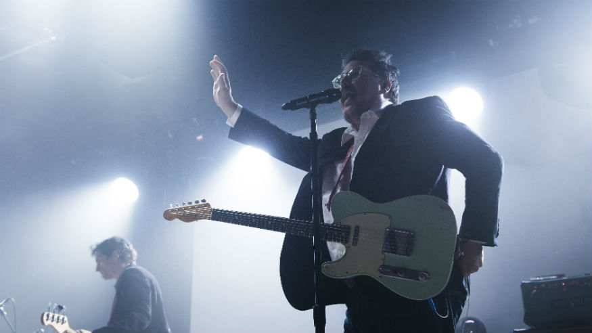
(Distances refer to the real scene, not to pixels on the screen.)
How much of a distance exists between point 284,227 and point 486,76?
442 centimetres

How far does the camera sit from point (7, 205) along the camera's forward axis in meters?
5.95

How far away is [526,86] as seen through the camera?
5117mm

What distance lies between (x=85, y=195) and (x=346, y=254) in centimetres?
629

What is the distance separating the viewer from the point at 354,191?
1.92 metres

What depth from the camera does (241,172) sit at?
6.88 meters

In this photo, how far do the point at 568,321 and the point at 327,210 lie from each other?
227cm

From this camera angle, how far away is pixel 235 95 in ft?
19.4

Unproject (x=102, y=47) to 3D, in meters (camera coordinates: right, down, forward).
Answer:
(-2.47, -1.53, 5.06)

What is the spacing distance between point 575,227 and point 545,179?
638mm

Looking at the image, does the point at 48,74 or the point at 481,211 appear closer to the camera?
the point at 481,211

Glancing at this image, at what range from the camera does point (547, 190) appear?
189 inches

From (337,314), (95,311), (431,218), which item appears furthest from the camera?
(95,311)

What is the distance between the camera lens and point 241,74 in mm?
5402

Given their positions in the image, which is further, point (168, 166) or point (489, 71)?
point (168, 166)

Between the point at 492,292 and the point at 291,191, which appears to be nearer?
the point at 492,292

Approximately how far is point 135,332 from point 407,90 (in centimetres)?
466

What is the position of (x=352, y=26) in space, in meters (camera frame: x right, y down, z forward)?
(0.65, -1.60, 4.52)

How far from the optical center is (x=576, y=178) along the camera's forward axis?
4.69 m

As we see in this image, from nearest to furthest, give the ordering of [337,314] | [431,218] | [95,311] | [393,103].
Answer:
[431,218], [393,103], [337,314], [95,311]

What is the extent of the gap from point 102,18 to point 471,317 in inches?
220

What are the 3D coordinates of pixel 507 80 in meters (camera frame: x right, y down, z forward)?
(2.80, -1.14, 5.25)

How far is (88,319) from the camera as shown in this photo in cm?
654
